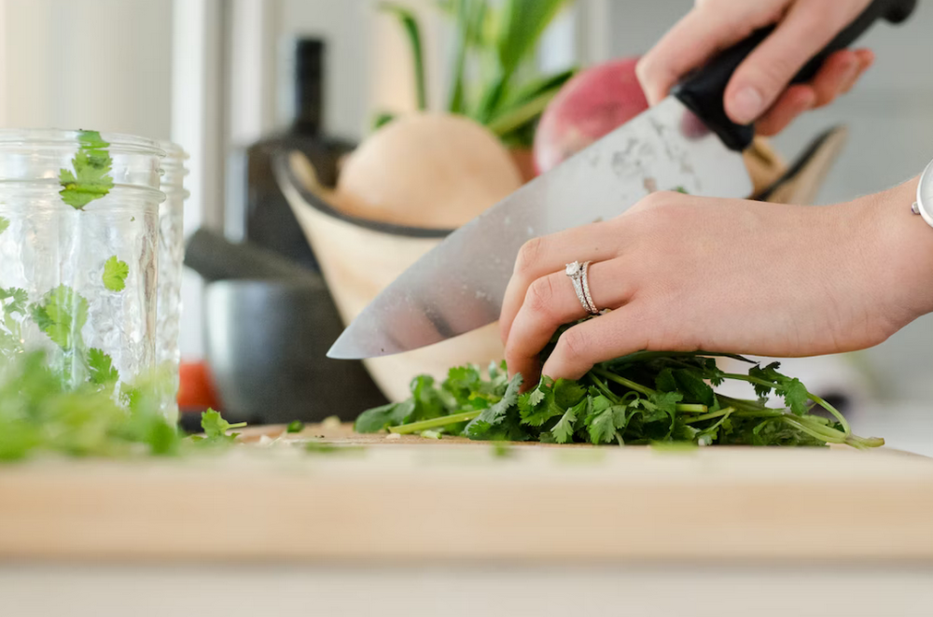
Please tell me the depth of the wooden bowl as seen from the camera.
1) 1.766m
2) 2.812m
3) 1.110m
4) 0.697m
4) 0.697m
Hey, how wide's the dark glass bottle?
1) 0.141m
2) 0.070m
2) 0.070m
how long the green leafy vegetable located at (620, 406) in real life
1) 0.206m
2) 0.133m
1) 0.206m
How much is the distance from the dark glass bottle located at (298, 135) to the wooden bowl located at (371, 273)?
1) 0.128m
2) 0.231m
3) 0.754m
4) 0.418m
2) 0.231m
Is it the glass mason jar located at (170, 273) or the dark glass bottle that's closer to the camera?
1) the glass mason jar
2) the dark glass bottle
1) the glass mason jar
